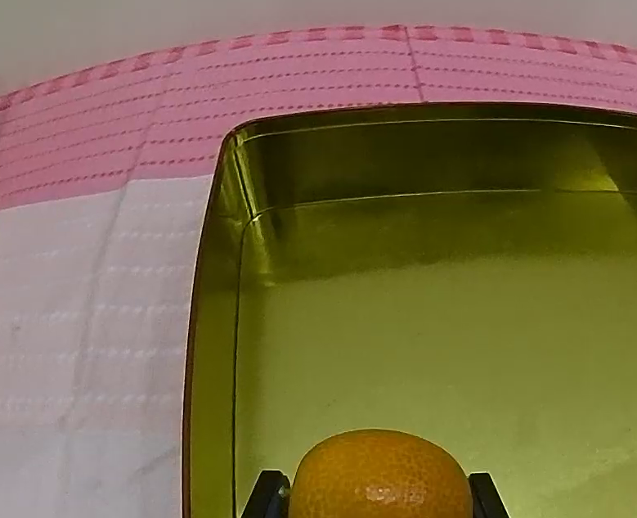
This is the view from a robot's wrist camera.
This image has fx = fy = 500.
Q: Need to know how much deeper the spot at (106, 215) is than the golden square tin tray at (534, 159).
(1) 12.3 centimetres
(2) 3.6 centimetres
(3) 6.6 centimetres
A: 2
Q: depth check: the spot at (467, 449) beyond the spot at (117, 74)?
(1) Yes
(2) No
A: 2
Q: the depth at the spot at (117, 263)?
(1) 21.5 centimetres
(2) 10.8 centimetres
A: 1
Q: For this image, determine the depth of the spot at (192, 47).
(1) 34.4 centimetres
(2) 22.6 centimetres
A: 1
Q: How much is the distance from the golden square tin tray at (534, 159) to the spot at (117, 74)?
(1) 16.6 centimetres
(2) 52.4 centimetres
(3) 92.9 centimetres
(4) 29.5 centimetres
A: 4
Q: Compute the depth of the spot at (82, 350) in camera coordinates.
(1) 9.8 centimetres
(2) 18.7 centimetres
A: 2
